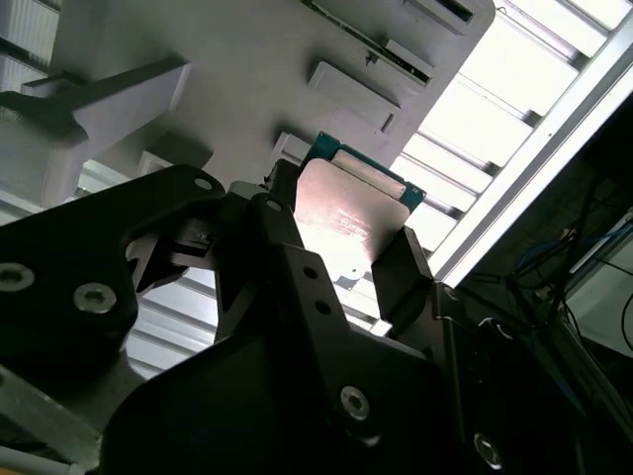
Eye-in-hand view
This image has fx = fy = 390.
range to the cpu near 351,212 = 14.7 cm.
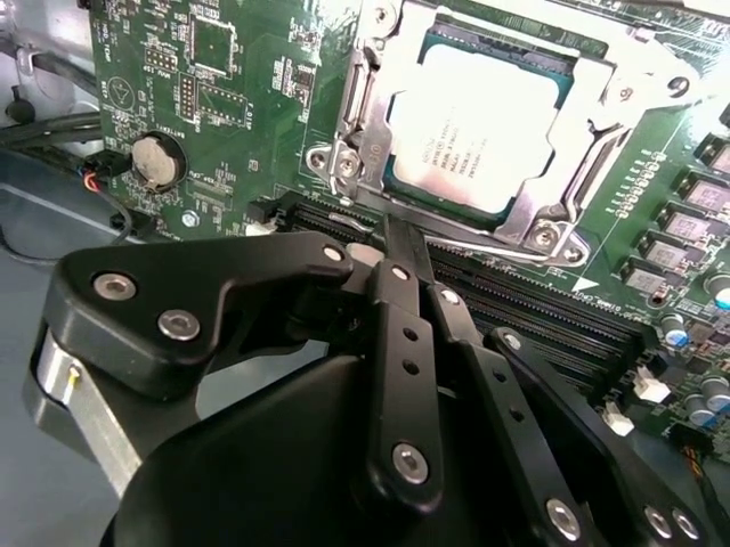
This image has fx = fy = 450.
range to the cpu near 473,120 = 13.3 cm.
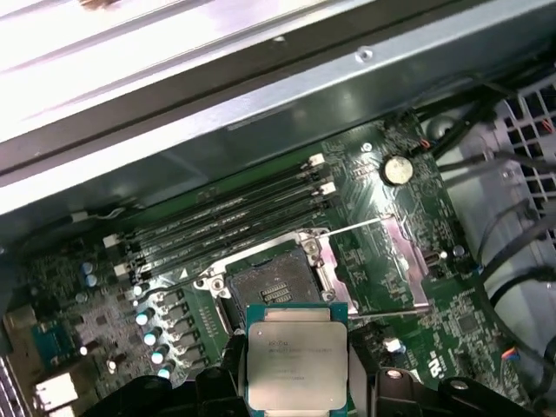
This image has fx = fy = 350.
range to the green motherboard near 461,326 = 24.9 cm.
